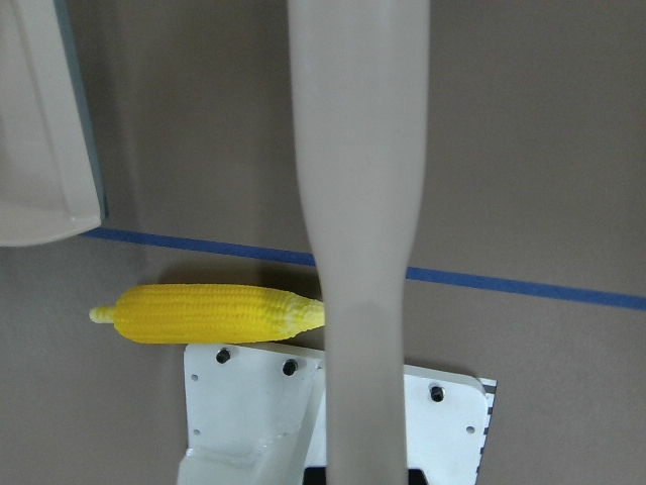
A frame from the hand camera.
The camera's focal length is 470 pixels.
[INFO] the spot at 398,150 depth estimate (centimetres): 12
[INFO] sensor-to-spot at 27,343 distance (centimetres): 47
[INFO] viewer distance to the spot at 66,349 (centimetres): 46
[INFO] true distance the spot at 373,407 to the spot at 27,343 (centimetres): 47
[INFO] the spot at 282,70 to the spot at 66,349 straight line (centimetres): 35
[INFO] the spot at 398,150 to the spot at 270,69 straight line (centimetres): 25
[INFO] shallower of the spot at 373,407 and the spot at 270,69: spot at 373,407
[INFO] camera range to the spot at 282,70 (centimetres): 34
